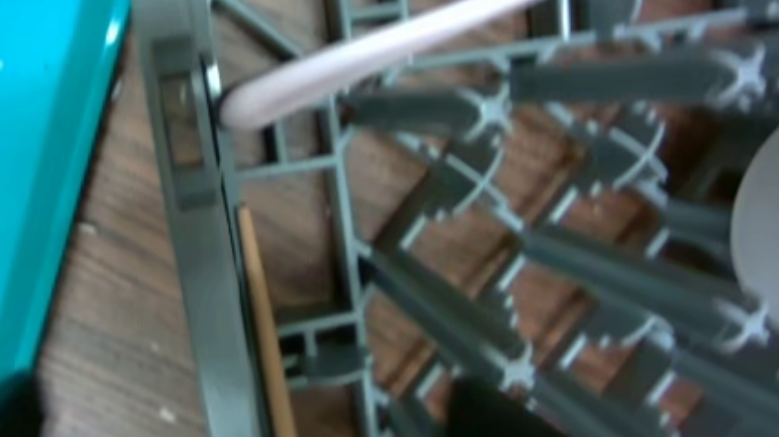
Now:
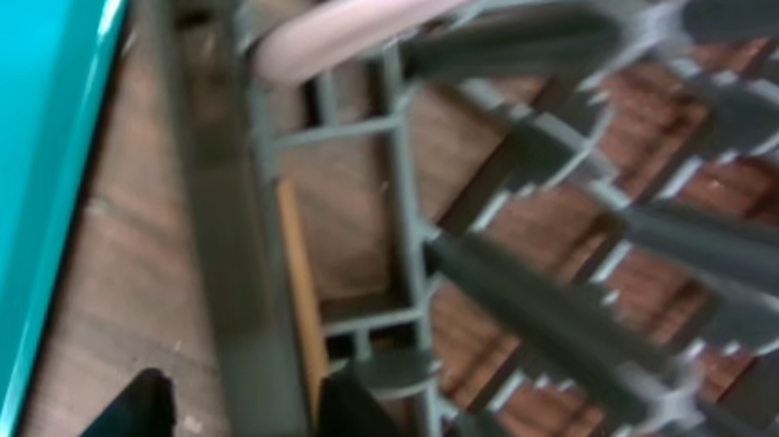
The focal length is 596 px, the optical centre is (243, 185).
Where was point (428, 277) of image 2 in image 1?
[363, 286]
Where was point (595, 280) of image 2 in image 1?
[498, 287]
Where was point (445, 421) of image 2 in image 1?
[379, 407]
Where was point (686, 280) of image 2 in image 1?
[576, 287]
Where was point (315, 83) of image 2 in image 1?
[271, 127]
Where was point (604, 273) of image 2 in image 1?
[505, 282]
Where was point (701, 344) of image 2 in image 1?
[584, 338]
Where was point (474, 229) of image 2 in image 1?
[402, 246]
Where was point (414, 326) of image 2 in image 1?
[353, 328]
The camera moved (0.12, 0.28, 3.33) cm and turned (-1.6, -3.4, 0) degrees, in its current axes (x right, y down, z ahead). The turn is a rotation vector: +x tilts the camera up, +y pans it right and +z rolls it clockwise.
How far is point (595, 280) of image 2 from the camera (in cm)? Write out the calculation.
Match in image 1: (498, 287)
Lens distortion: small
Without the rotation = (498, 287) rotated by (1.6, 3.4, 0) degrees = (540, 273)
Parallax in x = 540 − 595 = -55 px
Pixels from centre = 540 − 243 = 297 px
Depth = (focal length × move right − pixels from centre × move ahead) / parallax = (596 × 0.12 − 297 × 3.33) / (-55) = (71.52 − 989.01) / (-55) = -917.49 / (-55) = 16.7 cm
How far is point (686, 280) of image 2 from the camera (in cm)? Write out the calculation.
Match in image 1: (576, 287)
Lens distortion: small
Without the rotation = (576, 287) rotated by (1.6, 3.4, 0) degrees = (622, 273)
Parallax in x = 622 − 686 = -64 px
Pixels from centre = 622 − 243 = 379 px
Depth = (focal length × move right − pixels from centre × move ahead) / parallax = (596 × 0.12 − 379 × 3.33) / (-64) = (71.52 − 1262.07) / (-64) = -1190.55 / (-64) = 18.6 cm
